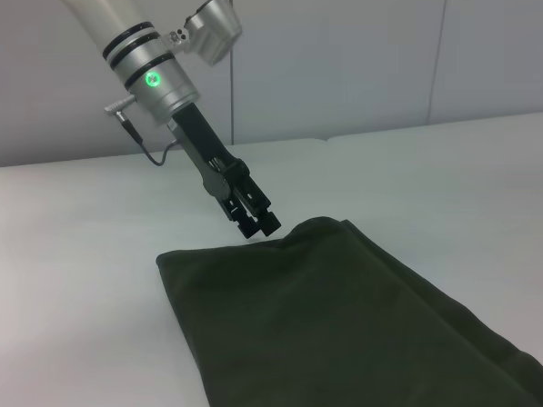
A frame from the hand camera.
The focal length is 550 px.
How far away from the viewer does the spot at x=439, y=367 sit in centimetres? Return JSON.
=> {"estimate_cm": 42.8}
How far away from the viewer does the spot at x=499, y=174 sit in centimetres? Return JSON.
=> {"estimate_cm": 81.1}
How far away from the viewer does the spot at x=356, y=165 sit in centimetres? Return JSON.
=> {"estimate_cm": 84.3}
